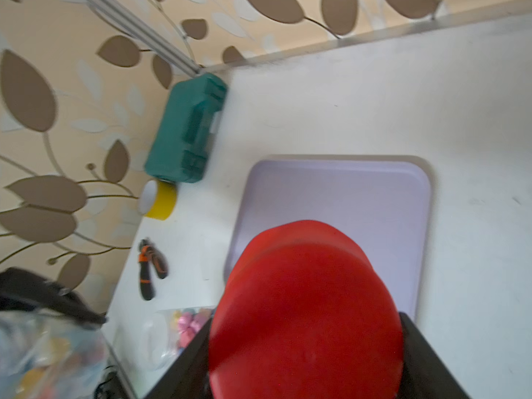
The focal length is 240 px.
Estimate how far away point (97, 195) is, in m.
0.645
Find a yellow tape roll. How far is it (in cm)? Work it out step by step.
Location: (160, 203)
Edge pixels: (153, 218), (162, 181)
Apparent size = sqrt((162 - 153)^2 + (218 - 181)^2) = 38 px
Real size ≈ 8.6 cm
Distance from the camera = focal length * real size / apparent size = 240 * 8.6 / 38 = 54.3 cm
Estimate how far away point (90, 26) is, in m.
0.586
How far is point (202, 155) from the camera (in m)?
0.564
